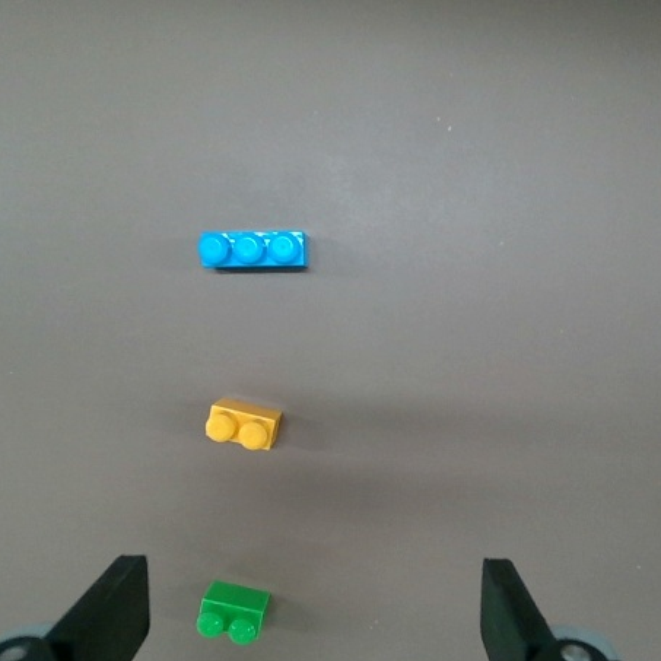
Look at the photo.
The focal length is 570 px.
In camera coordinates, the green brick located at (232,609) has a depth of 56cm.
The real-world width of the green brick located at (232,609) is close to 6cm.
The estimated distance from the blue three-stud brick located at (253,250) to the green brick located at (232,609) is 35cm.
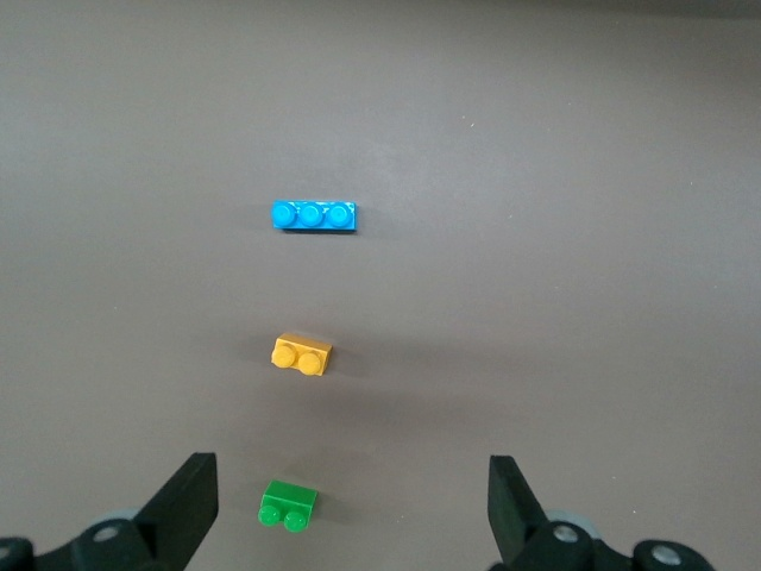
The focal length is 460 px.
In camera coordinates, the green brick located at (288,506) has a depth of 56cm.
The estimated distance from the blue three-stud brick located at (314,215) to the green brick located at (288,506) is 35cm.
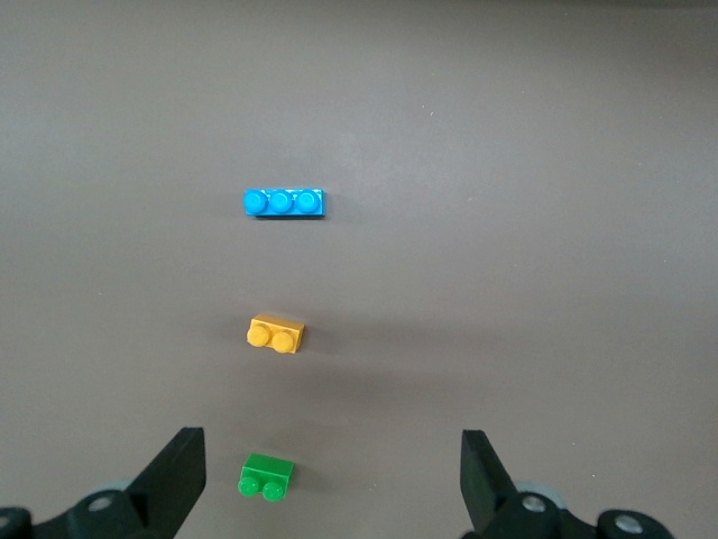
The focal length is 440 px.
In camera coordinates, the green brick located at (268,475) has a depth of 56cm.
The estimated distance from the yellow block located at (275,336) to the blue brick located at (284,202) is 16cm.
